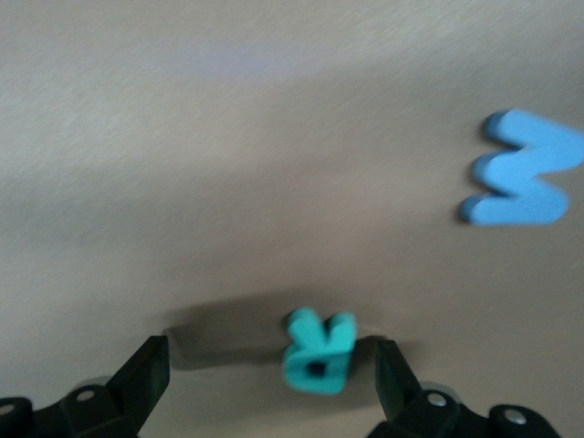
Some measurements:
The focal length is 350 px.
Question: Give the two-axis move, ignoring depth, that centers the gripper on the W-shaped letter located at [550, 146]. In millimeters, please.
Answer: Right: 94 mm, up: 91 mm

